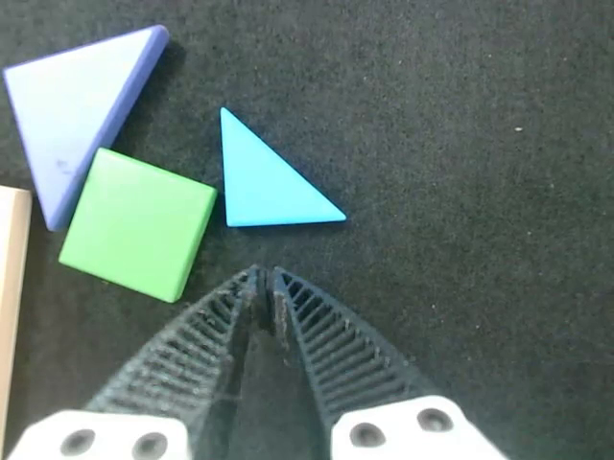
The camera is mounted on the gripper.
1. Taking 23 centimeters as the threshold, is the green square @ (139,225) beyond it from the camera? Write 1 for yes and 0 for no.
0
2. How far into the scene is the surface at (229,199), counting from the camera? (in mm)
128 millimeters
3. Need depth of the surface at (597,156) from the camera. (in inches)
5.3 inches
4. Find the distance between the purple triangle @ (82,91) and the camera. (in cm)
12.9 centimeters
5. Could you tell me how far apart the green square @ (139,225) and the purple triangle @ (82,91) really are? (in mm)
43 millimeters
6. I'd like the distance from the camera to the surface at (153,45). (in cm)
12.9 centimeters
